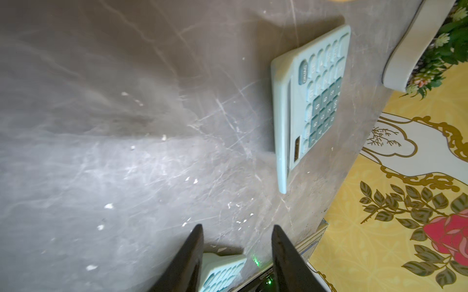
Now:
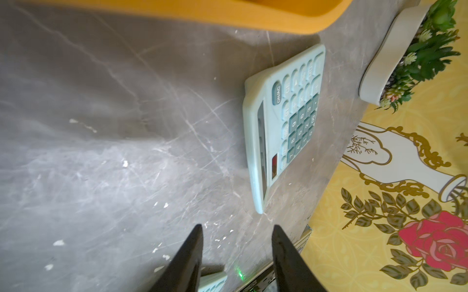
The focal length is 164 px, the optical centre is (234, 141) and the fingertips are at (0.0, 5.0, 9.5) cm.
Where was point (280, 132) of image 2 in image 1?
[304, 113]
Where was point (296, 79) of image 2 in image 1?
[322, 60]
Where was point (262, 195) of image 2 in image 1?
[286, 174]
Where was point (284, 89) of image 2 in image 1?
[310, 69]
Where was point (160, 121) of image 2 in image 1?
[194, 98]
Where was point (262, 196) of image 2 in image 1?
[286, 176]
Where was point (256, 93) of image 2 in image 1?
[285, 71]
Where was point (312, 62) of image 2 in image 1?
[338, 43]
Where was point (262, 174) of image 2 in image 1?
[287, 153]
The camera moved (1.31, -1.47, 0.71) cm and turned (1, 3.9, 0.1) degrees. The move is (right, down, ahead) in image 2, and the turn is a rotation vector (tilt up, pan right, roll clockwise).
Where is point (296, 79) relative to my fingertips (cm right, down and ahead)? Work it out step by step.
In image 1: (322, 60)
Lens distortion: small, but non-square pixels can throw off triangulation
Estimated depth: about 14.8 cm
Right of the camera: about 5.6 cm
Down from the camera: about -5.3 cm
Offset = (right, down, depth) - fingertips = (5.6, -5.3, 14.8) - (0.0, 5.0, 9.5) = (5.6, -10.3, 5.3) cm
Would closing now pinch that exact spot? no
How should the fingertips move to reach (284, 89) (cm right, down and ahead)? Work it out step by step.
In image 1: (310, 69)
Lens distortion: small
Without the rotation = (310, 69) rotated by (-1, -3.9, -0.1) degrees = (296, 74)
Shift in y = 74 - 89 = -15 px
Pixels from centre = 74 - 141 = -67 px
Depth = (focal length * move down - pixels from centre * move ahead) / shift = (164 * (-1.47) - (-67) * 0.71) / (-15) = (-241.08 - (-47.57)) / (-15) = -193.51 / (-15) = 12.9 cm
Right of the camera: about 3.9 cm
Down from the camera: about -3.9 cm
Offset = (right, down, depth) - fingertips = (3.9, -3.9, 12.9) - (0.0, 5.0, 9.5) = (3.9, -8.9, 3.4) cm
Would closing now pinch that exact spot? no
